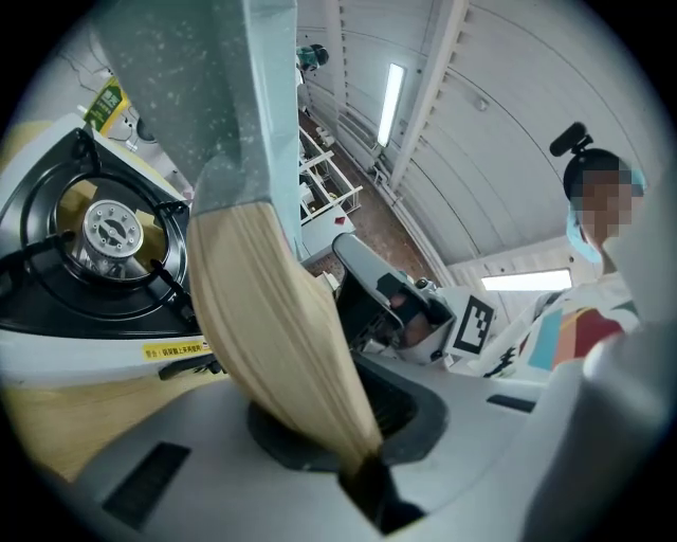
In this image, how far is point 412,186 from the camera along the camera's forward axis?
262.7 centimetres

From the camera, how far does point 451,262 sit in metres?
2.75

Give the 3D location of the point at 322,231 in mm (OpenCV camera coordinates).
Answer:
(-305, -680, 2571)

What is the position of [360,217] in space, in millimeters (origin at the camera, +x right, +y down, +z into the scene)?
(398, -1126, 3152)

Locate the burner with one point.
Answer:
(107, 228)

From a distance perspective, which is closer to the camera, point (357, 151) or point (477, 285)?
point (477, 285)

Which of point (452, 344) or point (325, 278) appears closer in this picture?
point (452, 344)

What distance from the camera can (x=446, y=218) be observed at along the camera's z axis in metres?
2.30

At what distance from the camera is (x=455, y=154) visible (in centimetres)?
145.8

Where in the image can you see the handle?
[263, 328]

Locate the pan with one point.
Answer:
[201,85]

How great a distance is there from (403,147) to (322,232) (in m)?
1.85

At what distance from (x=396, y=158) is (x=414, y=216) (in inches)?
48.15

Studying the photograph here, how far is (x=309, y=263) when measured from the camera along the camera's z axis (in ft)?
9.59

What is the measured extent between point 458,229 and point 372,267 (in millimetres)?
2845

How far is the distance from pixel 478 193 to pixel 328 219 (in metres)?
2.20

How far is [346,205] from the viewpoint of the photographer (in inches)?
122.29

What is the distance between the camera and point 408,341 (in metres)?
0.14

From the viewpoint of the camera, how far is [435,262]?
2698 millimetres

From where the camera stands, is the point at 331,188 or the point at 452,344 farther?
the point at 331,188
